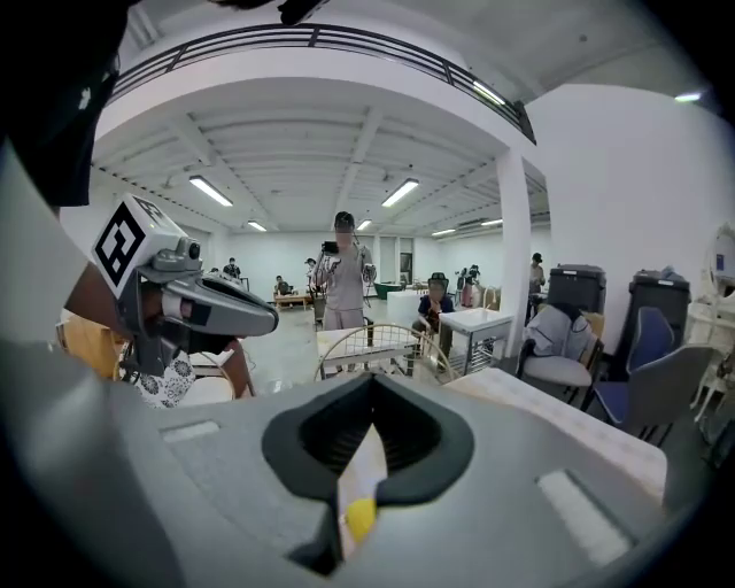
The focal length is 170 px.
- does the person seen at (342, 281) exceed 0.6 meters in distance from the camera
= Yes.
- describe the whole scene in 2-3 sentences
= A grey gripper fills the bottom of a fisheye view, with a second grey device carrying a black-and-white square marker on the left. Beyond them, someone in light clothing and a dark cap stands near a white table, and other people are spread around the room. Chairs and big dark bins sit along the right side under a white wall.
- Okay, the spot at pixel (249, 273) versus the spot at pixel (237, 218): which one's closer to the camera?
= spot at pixel (237, 218)
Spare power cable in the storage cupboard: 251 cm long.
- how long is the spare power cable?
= 251 cm
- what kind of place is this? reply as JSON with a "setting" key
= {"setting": "large white-walled indoor hall with a railed upper level"}
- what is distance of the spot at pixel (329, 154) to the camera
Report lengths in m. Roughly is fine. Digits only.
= 1.9
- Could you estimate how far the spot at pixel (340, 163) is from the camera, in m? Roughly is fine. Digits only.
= 2.1
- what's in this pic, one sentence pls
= A fisheye view past a grey gripper holding a thin pale and yellow item, with people standing and sitting in a large white room behind it.
